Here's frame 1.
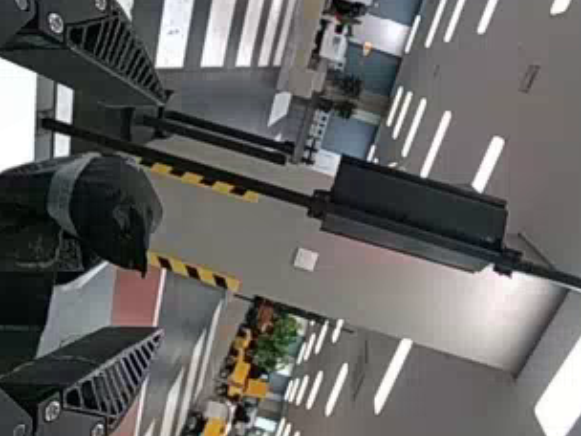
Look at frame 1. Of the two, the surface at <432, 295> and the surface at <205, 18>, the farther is the surface at <205, 18>.
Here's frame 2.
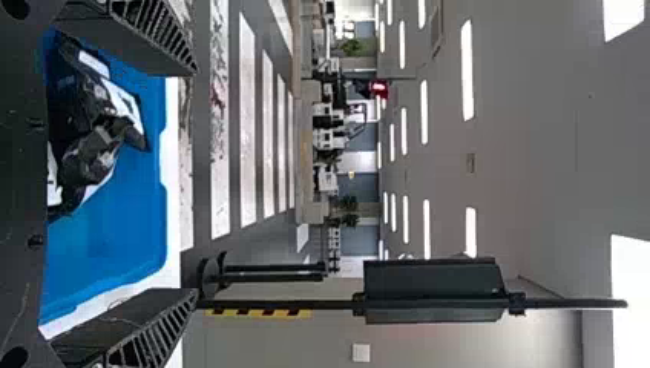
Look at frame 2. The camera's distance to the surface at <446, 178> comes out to 5.24 m.
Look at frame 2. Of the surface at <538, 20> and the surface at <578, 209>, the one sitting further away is the surface at <538, 20>.
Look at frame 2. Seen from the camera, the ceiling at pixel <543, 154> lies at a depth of 2.70 m.
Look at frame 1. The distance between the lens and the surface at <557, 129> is 2.97 m.
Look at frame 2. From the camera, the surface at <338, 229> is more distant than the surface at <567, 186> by 10.05 m.
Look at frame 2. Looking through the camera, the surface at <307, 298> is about 2.56 m away.
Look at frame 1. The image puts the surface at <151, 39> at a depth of 2.26 m.
